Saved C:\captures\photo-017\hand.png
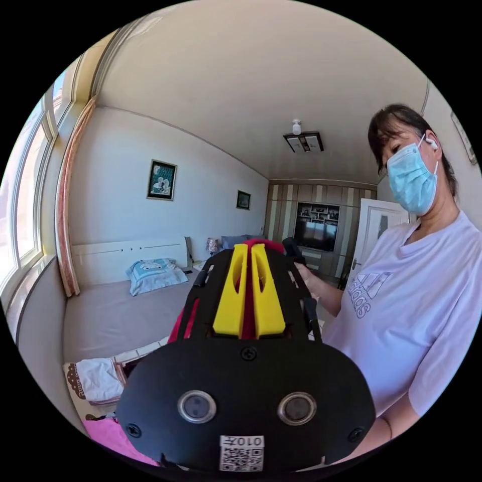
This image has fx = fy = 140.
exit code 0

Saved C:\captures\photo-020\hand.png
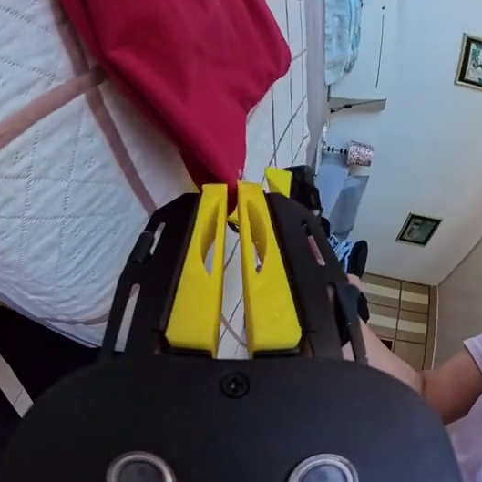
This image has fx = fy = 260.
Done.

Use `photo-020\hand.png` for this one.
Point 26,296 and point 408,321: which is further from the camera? point 408,321
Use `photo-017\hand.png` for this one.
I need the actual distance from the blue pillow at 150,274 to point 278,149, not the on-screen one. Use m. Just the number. 3.27
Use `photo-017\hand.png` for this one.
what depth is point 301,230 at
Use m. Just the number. 4.21
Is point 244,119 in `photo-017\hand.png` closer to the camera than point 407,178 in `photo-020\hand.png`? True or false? true
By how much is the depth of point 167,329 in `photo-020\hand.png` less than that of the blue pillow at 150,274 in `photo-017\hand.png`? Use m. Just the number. 1.55
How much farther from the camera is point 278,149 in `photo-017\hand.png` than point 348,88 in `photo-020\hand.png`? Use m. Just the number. 0.73
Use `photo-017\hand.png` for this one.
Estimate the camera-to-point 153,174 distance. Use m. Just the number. 1.75
